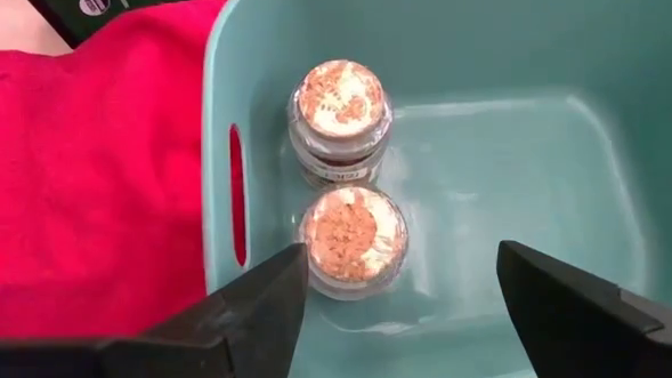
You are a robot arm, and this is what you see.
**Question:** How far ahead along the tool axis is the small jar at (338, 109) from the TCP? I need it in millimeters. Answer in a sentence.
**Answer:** The fingertips would draw level with the small jar at (338, 109) after a forward move of 44 mm.

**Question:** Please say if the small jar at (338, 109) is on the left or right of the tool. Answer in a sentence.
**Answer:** To bring the tool in line with the small jar at (338, 109), nudge it left.

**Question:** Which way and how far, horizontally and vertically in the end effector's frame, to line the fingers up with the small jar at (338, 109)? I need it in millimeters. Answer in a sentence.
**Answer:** The sideways and vertical offset from the gripper's axis to the small jar at (338, 109) is 21 mm left and 39 mm up.

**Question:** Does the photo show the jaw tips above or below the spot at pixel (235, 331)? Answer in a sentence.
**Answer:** The jaw tips appear above the spot at pixel (235, 331) in the photo.

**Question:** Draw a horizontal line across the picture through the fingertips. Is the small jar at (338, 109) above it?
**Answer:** Yes.

